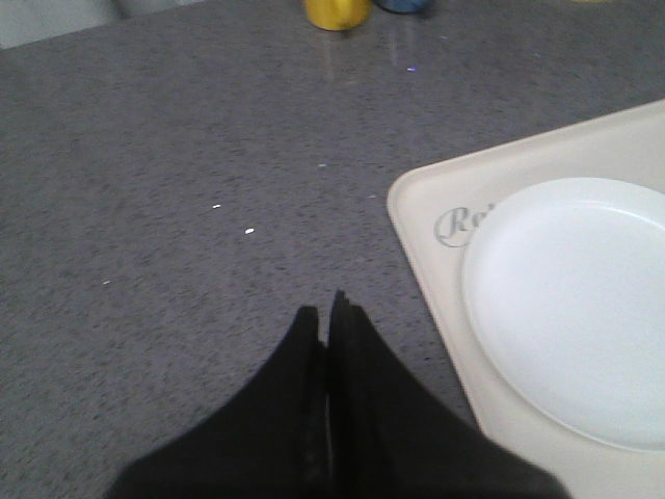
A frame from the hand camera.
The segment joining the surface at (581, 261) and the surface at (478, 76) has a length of 8 inches.
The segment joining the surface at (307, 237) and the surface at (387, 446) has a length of 13 inches.
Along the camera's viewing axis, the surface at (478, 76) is 19 inches out.
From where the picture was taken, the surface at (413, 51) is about 20 inches away.
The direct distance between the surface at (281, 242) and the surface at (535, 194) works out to 8 inches.
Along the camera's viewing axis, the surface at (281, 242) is 16 inches out.
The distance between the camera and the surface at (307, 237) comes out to 16 inches.
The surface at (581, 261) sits 14 inches from the camera.
